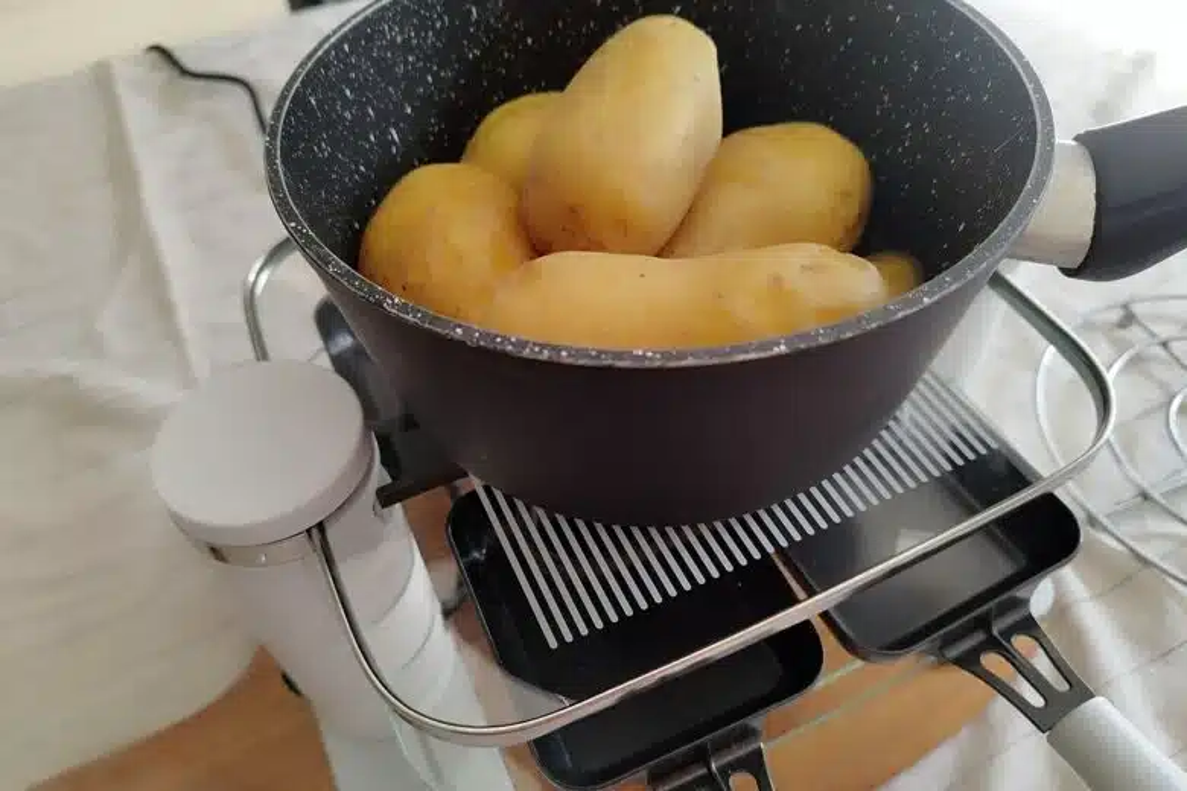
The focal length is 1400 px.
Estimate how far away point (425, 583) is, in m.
0.436
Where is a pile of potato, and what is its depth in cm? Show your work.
Location: (638, 212)
Endpoints: (373, 216), (866, 212)
Size in pixels = sqrt((866 - 373)^2 + (216 - 212)^2) = 493 px
True size ≈ 12.8 cm
Depth = focal length * true size / size in pixels = 1400 * 12.8 / 493 = 36.3 cm
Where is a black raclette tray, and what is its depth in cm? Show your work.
Location: (947, 571)
Endpoints: (822, 616), (1066, 507)
Size in pixels = sqrt((1066 - 822)^2 + (616 - 507)^2) = 267 px
True size ≈ 7.8 cm
Depth = focal length * true size / size in pixels = 1400 * 7.8 / 267 = 40.9 cm
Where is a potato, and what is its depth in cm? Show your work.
Location: (682, 295)
Endpoints: (478, 320), (883, 286)
Size in pixels = sqrt((883 - 478)^2 + (320 - 286)^2) = 406 px
True size ≈ 9.5 cm
Depth = focal length * true size / size in pixels = 1400 * 9.5 / 406 = 32.8 cm
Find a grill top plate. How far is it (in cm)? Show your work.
Location: (705, 552)
Endpoints: (522, 589), (997, 443)
Size in pixels = sqrt((997 - 522)^2 + (589 - 443)^2) = 497 px
True size ≈ 13.7 cm
Depth = focal length * true size / size in pixels = 1400 * 13.7 / 497 = 38.6 cm
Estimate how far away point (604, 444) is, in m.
0.316
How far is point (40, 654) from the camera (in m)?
0.528
